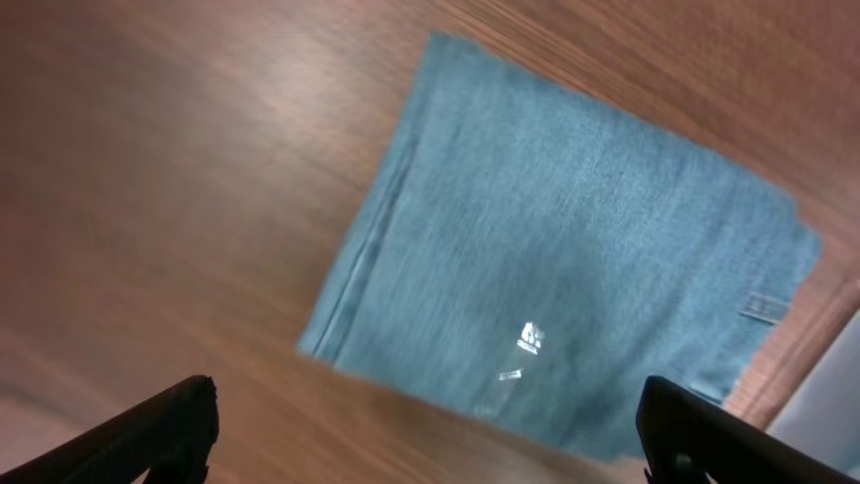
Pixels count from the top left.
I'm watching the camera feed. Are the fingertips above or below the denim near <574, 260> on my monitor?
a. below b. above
a
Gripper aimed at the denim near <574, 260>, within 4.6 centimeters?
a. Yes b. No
b
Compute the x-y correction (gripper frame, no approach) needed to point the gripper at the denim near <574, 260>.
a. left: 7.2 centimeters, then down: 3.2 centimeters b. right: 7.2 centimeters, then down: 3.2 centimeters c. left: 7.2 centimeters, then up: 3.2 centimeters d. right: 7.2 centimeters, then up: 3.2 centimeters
b
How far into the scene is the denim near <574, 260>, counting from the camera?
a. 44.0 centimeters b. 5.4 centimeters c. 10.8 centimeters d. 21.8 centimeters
d
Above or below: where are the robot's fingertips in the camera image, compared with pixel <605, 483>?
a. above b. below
a
